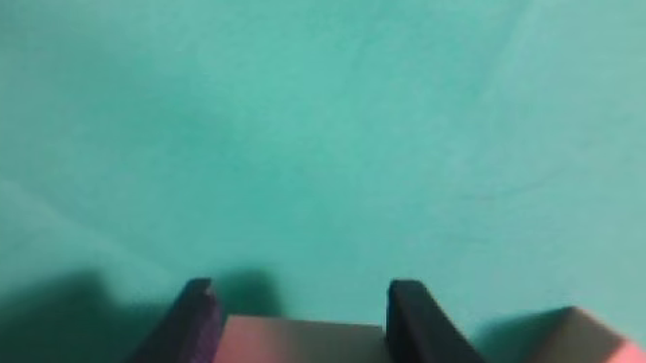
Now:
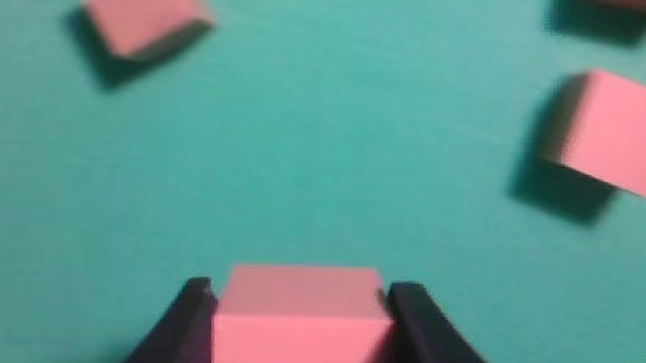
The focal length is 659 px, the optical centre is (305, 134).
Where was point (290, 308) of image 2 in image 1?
moved
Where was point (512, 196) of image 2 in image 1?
out of view
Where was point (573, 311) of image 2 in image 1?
out of view
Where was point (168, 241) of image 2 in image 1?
out of view
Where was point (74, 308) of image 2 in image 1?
out of view
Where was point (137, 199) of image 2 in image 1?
out of view
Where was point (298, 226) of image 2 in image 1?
out of view
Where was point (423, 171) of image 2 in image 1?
out of view
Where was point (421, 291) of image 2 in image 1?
on the gripper
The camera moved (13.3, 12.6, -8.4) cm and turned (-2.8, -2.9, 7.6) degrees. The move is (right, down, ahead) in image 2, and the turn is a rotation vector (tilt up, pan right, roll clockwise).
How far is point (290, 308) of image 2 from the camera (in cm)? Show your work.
In image 1: it moved, so can't triangulate
Depth by eye: about 10.9 cm
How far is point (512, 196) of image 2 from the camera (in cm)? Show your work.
In image 1: out of view, so can't triangulate
Depth by eye: about 23.5 cm
